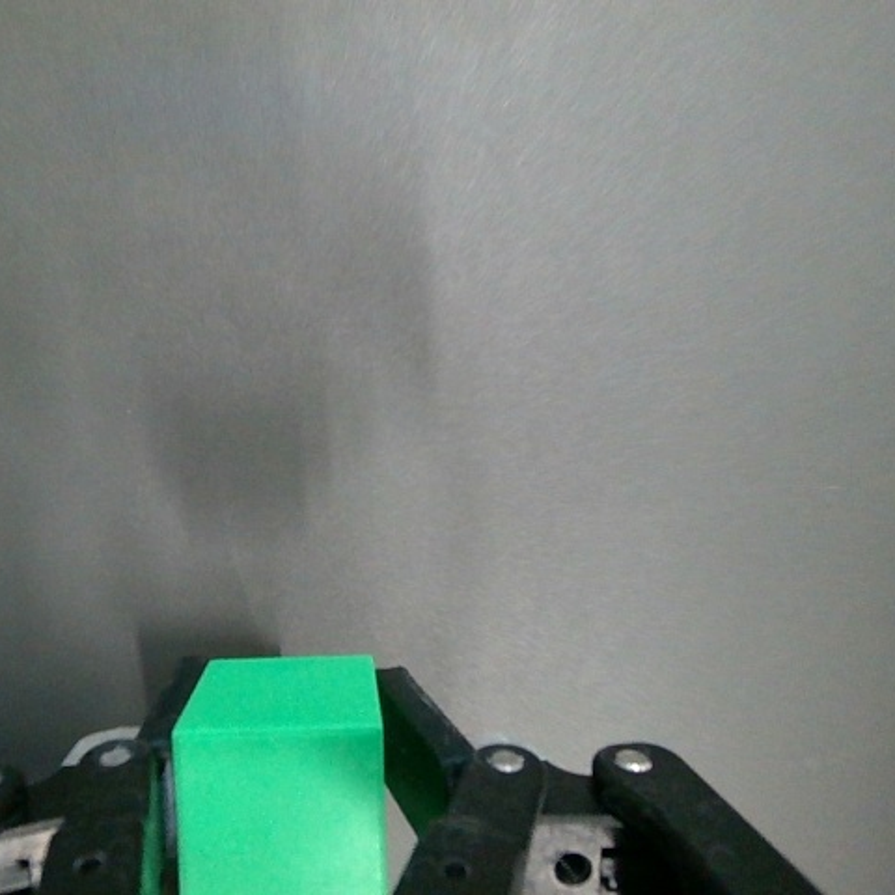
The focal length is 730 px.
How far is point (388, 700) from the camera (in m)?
0.142
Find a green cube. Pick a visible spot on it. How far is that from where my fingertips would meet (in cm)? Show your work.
Where the fingertips would meet: at (299, 728), depth ≈ 16.4 cm
Green cube: at (278, 754), depth ≈ 11.9 cm
Forward = object depth - fingertip depth = 11.9 - 16.4 = -4.5 cm
Right of the fingertips ≈ -0.1 cm
Down from the fingertips ≈ -1.3 cm
Total distance = √(forward² + right² + down²) = √((-4.5)² + (-0.1)² + (-1.3)²) = 4.7 cm
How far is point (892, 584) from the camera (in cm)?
21.8
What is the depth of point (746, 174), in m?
0.196
